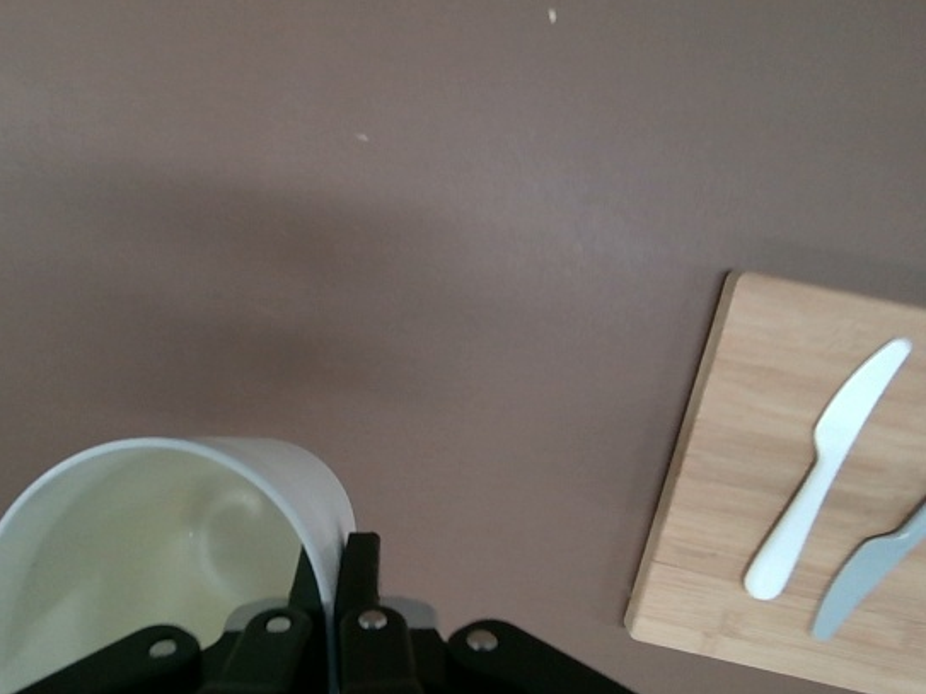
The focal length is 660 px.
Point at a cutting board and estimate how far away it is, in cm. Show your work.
Location: (787, 341)
Endpoints: (773, 671), (858, 297)
Span in the image = sqrt((858 - 773)^2 + (671 - 297)^2) = 384 px
True span: about 23.5 cm
Distance from the camera = focal length * true span / span in the image = 660 * 23.5 / 384 = 40.4 cm
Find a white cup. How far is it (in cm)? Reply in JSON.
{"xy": [138, 534], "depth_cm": 19.0}
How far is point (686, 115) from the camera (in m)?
0.37
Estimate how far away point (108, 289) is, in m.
0.41
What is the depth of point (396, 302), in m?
0.40
